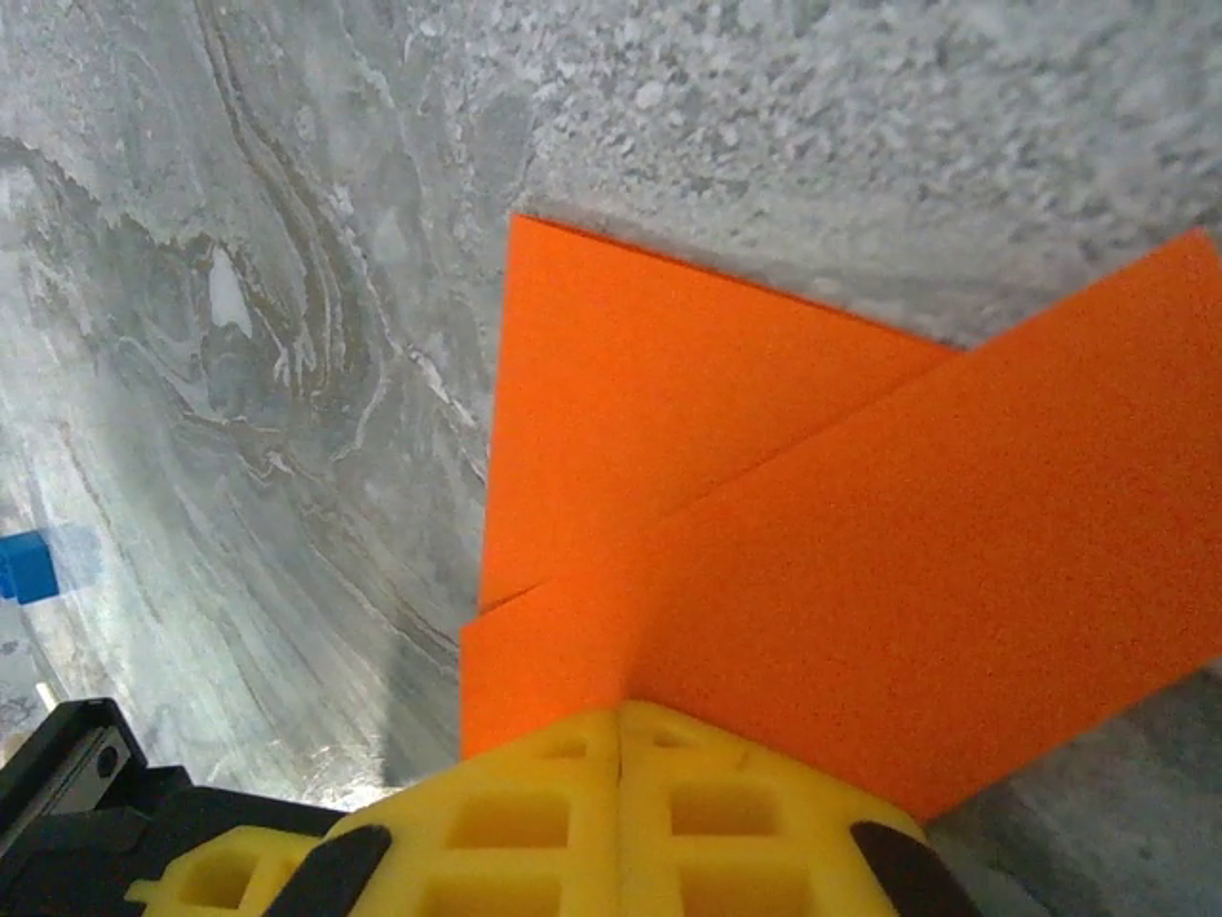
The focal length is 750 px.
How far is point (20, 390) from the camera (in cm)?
37.3
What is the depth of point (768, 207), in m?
0.066
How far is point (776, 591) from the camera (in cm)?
7.2
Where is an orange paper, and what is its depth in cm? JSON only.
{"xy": [974, 568], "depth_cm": 5.8}
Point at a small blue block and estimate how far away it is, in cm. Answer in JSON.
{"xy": [27, 572], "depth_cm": 41.6}
